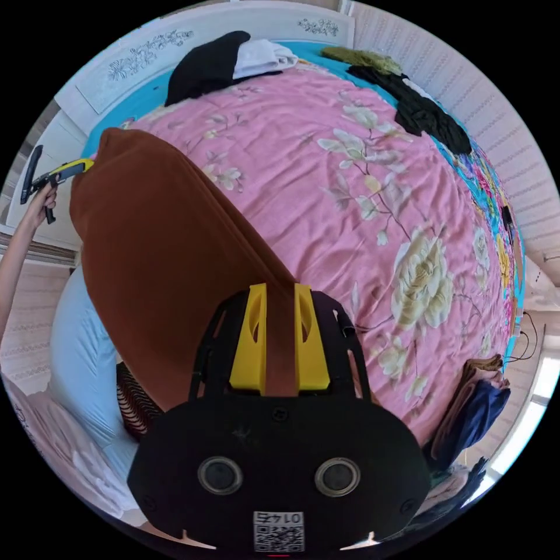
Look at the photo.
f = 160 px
At what distance from the camera does the pink floral quilt at [350, 192] appear?
a: 233 mm
b: 341 mm

a

Compute the depth of point [410, 394] in camera coordinates.
a: 204 mm
b: 135 mm

a

How far does point [362, 168] lie from the point of view of this shot?
a: 394 mm
b: 235 mm

b

Estimate the distance between the camera and point [405, 398].
a: 118 mm
b: 203 mm
c: 349 mm
d: 68 mm

b

Give the depth of point [415, 289] relative to the camera.
a: 227 mm
b: 118 mm
c: 439 mm

a

Depth to point [288, 169], please.
a: 1197 mm
b: 226 mm
c: 394 mm
d: 686 mm

b

Find the distance between point [376, 263] and the camera.
a: 357 mm
b: 229 mm
c: 148 mm
d: 95 mm

b

Point [331, 200] — depth?
a: 230 mm
b: 141 mm

a

